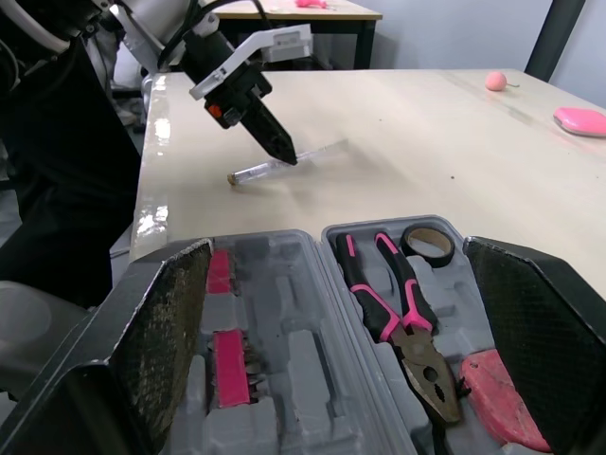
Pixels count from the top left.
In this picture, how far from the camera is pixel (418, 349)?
Maybe 23.4 centimeters.
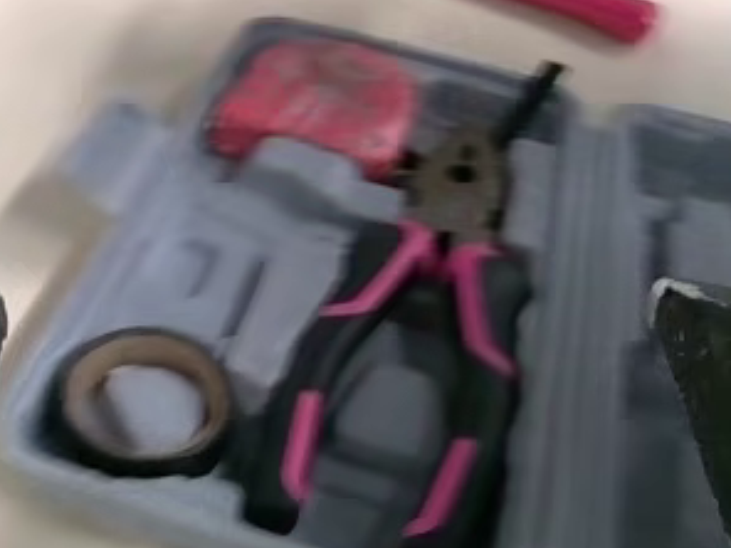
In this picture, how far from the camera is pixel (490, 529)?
Maybe 21.6 centimeters.
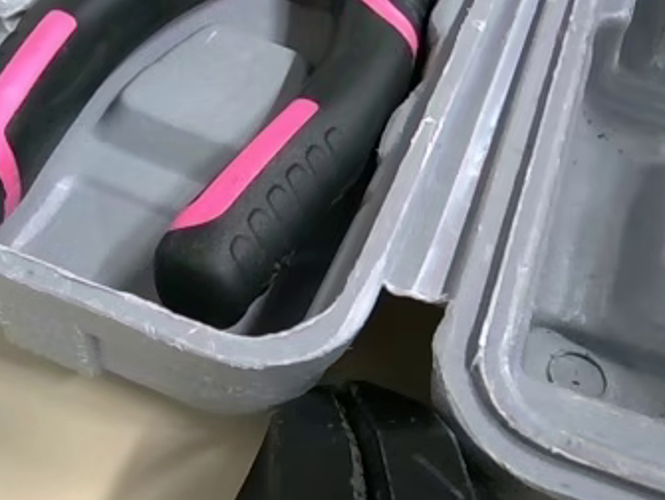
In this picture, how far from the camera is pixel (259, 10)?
Maybe 13.1 centimeters.
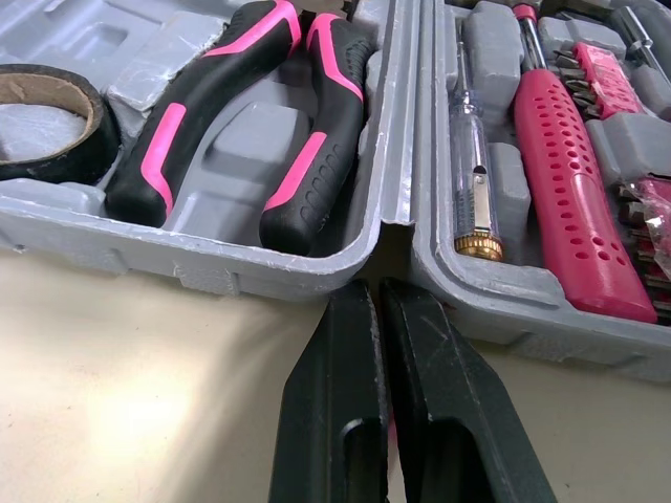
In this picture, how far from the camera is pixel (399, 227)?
Maybe 9.4 centimeters.
